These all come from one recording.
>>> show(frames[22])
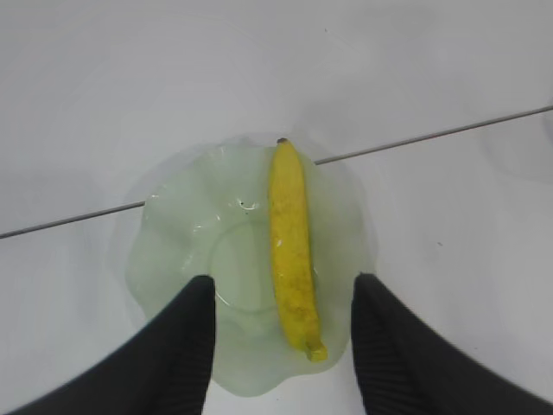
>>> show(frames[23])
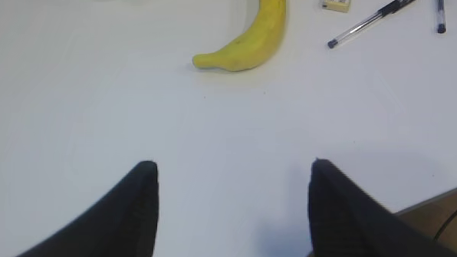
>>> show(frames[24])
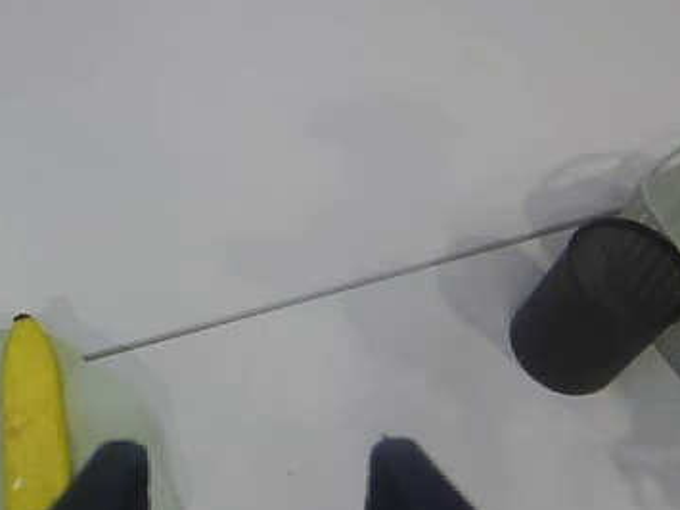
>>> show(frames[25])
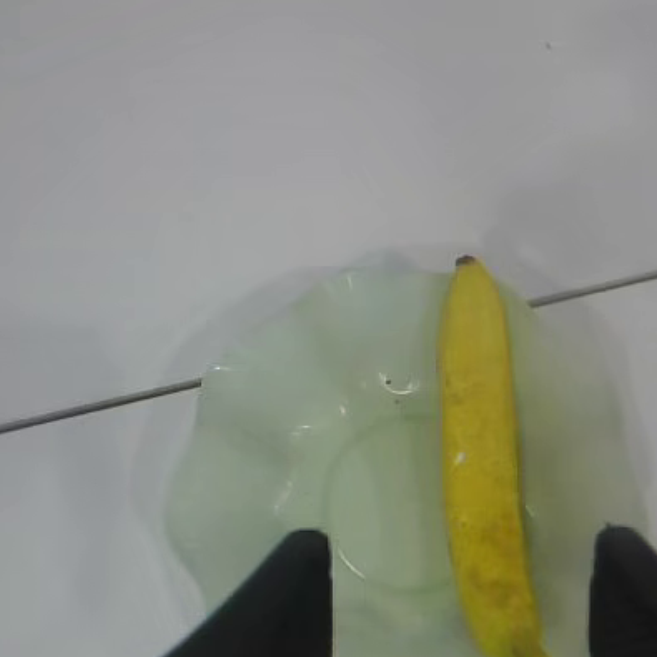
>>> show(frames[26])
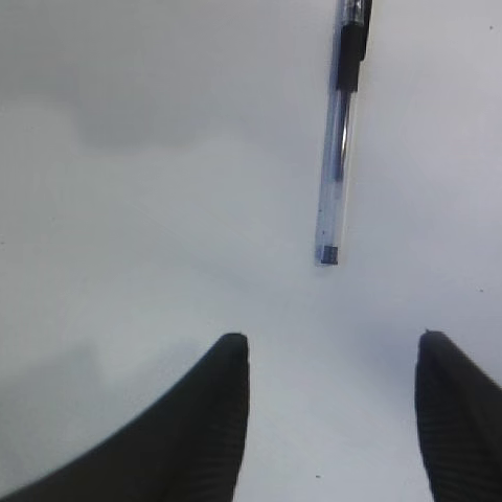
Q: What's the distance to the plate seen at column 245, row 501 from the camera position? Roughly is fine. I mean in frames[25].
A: 0.40 m
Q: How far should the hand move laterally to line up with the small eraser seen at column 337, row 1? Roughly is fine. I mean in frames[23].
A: right: 0.14 m
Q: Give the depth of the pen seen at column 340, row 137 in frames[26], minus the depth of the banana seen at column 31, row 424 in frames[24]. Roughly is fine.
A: -0.30 m
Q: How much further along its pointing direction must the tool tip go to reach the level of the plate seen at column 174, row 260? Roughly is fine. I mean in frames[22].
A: 0.25 m
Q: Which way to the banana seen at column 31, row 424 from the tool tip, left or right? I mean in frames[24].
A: left
